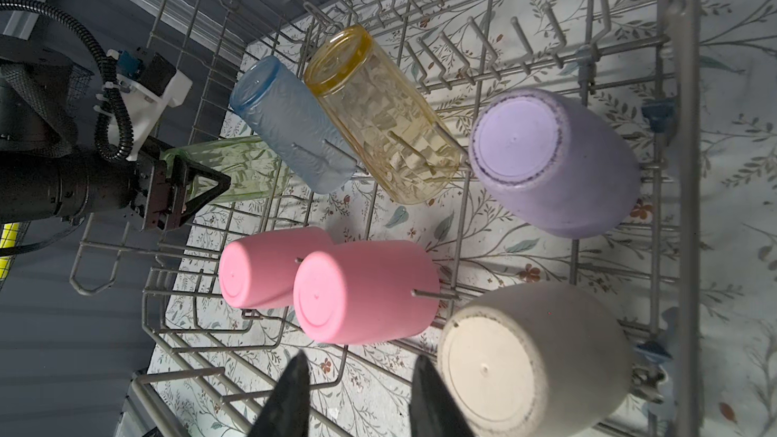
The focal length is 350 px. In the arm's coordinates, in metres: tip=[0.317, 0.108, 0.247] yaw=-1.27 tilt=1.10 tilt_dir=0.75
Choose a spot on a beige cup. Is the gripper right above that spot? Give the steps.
Beige cup: at (534, 349)
Spot straight below the gripper: (364, 375)
Gap right in the image ≈ 0.017 m
Gap up in the image ≈ 0.008 m
Image right, in the arm's axes = (cos(yaw), sin(yaw)) = (cos(-1.27), sin(-1.27)) = (0.296, -0.955)
Image up, in the arm's axes = (-sin(yaw), cos(yaw)) = (0.955, 0.296)
Move = gap right × image right + gap up × image up = 0.017 × (0.296, -0.955) + 0.008 × (0.955, 0.296) = (0.013, -0.014) m
New position = tip + move = (0.317, 0.108) + (0.013, -0.014) = (0.330, 0.094) m
Length of the move = √(0.013² + (-0.014)²) = 0.019 m
Lined up (within 0.02 m)? 0.019 < 0.02, so yes
